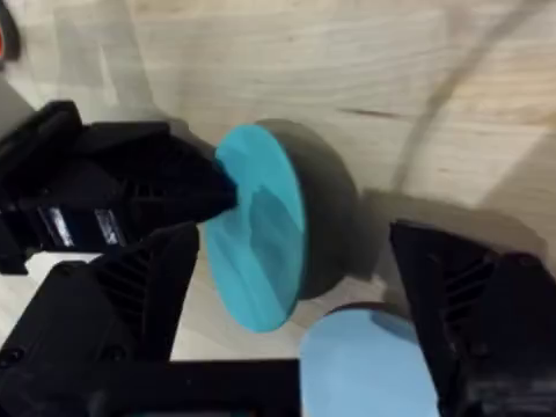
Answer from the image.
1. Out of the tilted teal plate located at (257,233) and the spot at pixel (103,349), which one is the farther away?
tilted teal plate located at (257,233)
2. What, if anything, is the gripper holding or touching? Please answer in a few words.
A thin teal disc
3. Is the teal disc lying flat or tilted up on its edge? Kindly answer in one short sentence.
The teal disc is tilted up on its edge.
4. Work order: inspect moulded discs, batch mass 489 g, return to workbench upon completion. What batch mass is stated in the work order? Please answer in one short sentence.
The stated batch mass is 489 g.
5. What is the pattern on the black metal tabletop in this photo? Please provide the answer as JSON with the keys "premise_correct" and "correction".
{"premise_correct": false, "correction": "The tabletop is not black metal; it is a light surface with a wood-grain appearance."}
